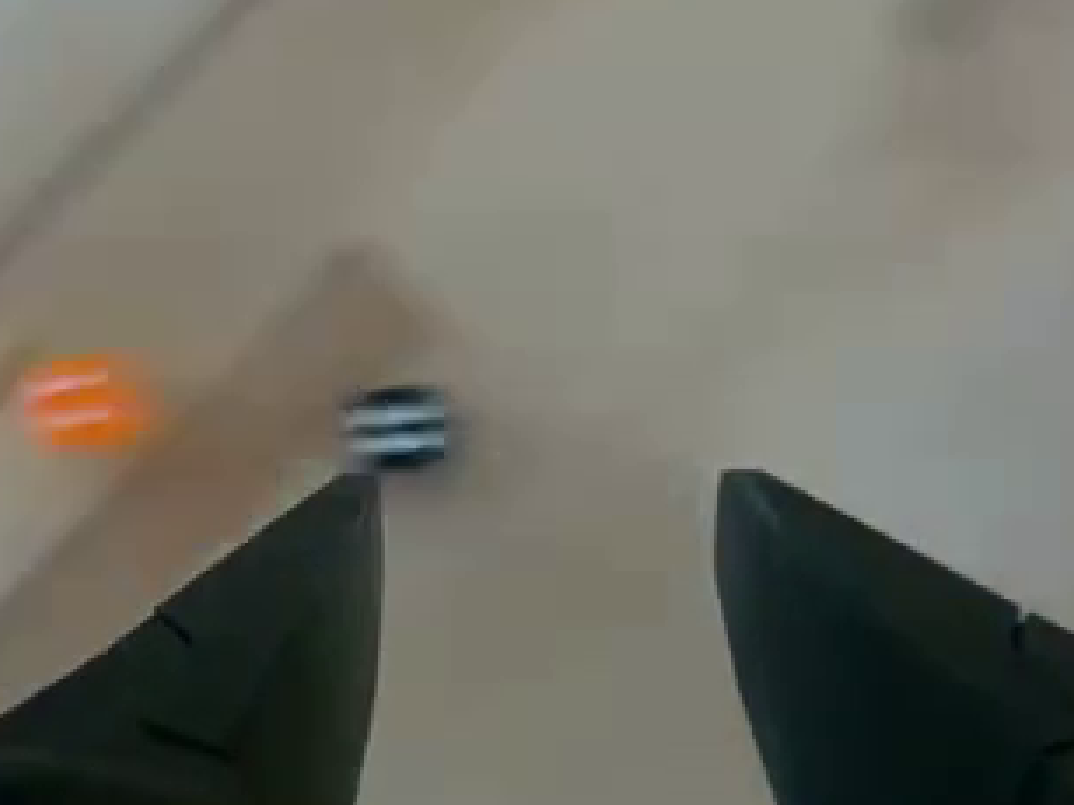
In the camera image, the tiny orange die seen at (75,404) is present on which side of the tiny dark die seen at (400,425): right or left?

Left

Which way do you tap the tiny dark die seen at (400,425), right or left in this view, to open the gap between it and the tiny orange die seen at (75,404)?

Right

